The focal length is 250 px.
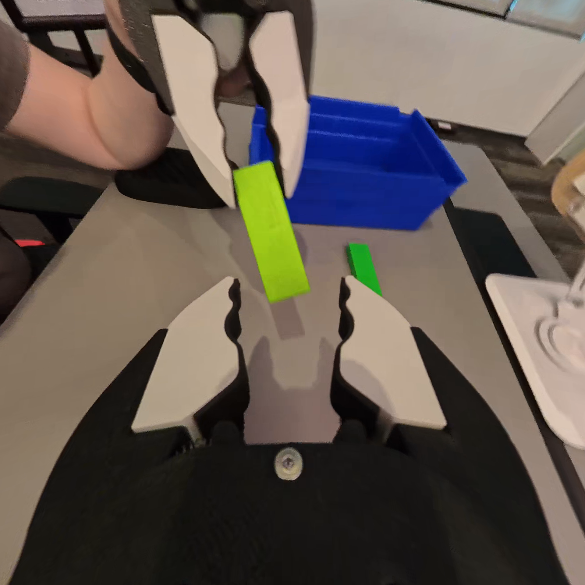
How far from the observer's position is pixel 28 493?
0.188 meters

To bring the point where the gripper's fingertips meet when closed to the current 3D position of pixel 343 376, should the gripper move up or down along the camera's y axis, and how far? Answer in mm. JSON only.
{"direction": "down", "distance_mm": 32}

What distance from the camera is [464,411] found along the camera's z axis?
6.4 cm

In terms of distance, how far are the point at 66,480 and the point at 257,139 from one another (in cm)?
47.2

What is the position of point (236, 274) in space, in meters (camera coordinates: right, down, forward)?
(-0.073, -0.024, 0.324)

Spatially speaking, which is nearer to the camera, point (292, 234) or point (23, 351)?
point (292, 234)

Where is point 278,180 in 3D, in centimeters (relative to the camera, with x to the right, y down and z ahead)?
(-1.0, -7.7, 16.9)

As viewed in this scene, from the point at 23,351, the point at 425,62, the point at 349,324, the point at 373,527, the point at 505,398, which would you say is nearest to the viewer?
the point at 373,527

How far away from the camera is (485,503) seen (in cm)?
4.8

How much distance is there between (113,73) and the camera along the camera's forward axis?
0.893 feet

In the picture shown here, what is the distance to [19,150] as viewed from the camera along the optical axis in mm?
1512

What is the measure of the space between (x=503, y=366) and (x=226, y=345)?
1.204 ft

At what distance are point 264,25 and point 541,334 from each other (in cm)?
44.6

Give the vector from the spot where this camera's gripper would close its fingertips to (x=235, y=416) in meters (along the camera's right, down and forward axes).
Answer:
(-0.016, 0.045, -0.070)

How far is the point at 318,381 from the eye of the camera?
0.264m

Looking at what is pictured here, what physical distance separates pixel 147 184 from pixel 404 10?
2787 mm

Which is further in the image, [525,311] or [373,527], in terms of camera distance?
[525,311]

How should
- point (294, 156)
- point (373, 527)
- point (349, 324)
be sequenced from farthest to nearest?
point (294, 156), point (349, 324), point (373, 527)

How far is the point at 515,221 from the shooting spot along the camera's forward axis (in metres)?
0.475

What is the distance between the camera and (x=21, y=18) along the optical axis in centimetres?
52.4

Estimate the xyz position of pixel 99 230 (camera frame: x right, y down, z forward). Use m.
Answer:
(-0.261, -0.084, 0.332)

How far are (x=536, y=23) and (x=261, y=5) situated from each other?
3376mm

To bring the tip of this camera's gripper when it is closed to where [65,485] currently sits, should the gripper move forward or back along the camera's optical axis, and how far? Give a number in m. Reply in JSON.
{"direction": "back", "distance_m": 0.095}

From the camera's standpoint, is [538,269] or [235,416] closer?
[235,416]

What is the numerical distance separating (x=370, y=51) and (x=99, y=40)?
2.199 m

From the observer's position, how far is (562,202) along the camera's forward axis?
0.925 ft

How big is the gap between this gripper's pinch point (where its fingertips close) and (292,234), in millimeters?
38
